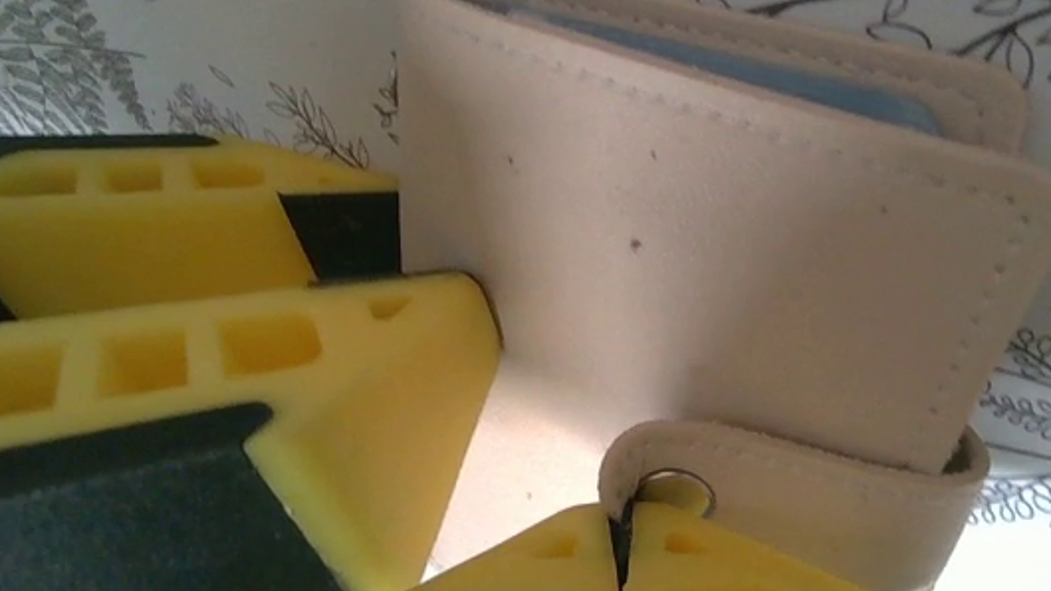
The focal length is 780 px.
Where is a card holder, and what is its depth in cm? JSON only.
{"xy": [744, 270], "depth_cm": 8.2}
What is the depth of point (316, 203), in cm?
11.3
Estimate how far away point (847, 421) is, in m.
0.08
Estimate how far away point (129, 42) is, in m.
0.14
